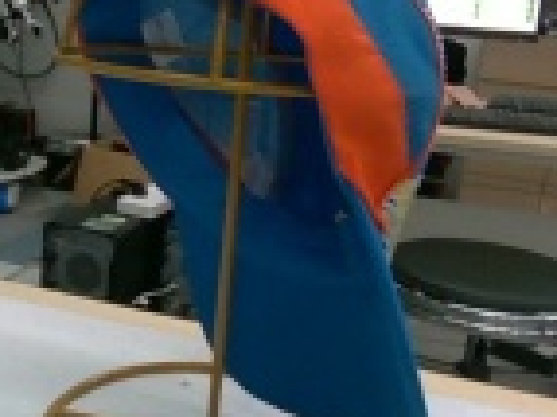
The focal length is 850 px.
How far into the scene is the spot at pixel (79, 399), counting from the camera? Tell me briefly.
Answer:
About 422 mm.
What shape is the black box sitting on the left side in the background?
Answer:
Boxy, roughly a cube
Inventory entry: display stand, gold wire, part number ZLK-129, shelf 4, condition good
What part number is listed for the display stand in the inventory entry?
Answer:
The part number listed is ZLK-129.
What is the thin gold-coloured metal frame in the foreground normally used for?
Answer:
Holding or displaying hats
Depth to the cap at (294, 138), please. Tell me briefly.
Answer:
Looks like 354 mm.
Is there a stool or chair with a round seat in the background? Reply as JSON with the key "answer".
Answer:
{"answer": "yes"}
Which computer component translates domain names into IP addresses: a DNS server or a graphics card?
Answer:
A DNS server
